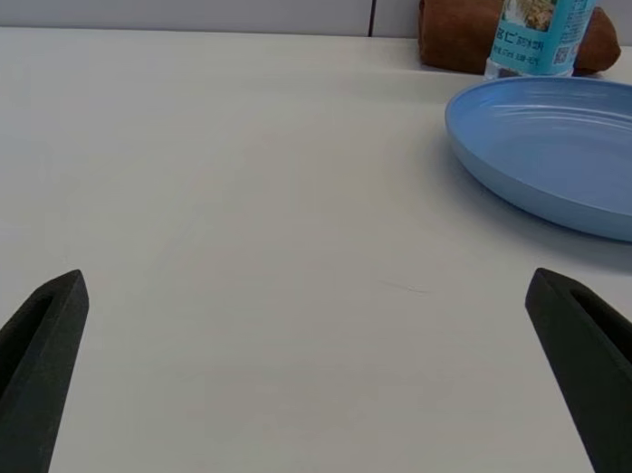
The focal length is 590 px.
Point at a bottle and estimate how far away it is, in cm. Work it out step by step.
Position in the image: (546, 14)
Edges: (501, 18), (580, 40)
Apparent size = sqrt((580 - 501)^2 + (40 - 18)^2) = 82 px
Actual size: about 6.1 cm
Distance from the camera = focal length * actual size / apparent size = 590 * 6.1 / 82 = 43.9 cm
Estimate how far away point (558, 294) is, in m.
0.110
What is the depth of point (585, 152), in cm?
39.5
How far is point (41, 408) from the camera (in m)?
0.092
